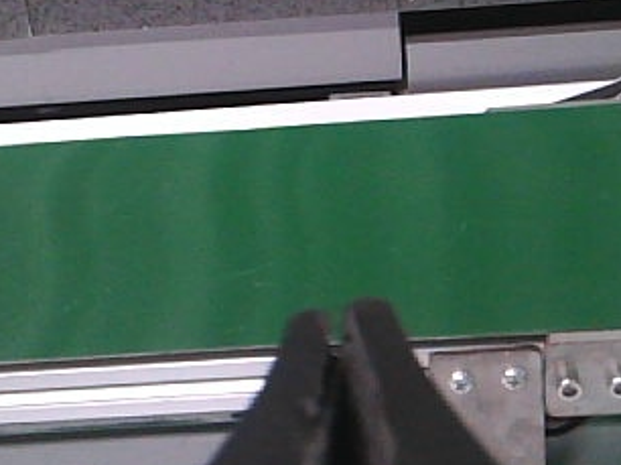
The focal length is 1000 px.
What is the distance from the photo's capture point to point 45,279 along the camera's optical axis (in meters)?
0.352

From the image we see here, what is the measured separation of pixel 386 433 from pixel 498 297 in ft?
0.775

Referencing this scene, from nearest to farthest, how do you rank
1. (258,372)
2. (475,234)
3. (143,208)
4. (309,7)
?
(258,372) < (475,234) < (143,208) < (309,7)

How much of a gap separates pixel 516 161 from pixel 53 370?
188 mm

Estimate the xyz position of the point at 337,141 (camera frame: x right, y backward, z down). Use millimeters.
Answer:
(11, -416, -38)

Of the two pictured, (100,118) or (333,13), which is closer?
(333,13)

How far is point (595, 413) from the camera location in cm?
30.3

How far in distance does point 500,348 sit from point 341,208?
0.309 feet

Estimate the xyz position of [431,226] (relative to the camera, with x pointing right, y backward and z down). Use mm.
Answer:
(43, -355, -2)

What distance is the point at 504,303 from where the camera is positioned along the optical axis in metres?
0.314

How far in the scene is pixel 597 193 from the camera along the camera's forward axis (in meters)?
0.363

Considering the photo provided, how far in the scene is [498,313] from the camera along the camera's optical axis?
0.310 m

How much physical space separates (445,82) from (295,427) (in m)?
0.546

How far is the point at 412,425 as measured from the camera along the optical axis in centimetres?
8.8

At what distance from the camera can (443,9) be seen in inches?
23.22

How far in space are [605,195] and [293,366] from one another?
0.285 meters

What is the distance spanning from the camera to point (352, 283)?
332 mm

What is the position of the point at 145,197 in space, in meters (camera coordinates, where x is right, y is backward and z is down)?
(-0.065, -0.393, -0.014)

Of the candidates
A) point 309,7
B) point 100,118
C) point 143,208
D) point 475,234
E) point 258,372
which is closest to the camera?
point 258,372

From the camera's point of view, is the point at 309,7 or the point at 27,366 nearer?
the point at 27,366

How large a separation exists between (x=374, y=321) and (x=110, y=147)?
1.111 ft

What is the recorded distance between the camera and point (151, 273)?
34.9cm
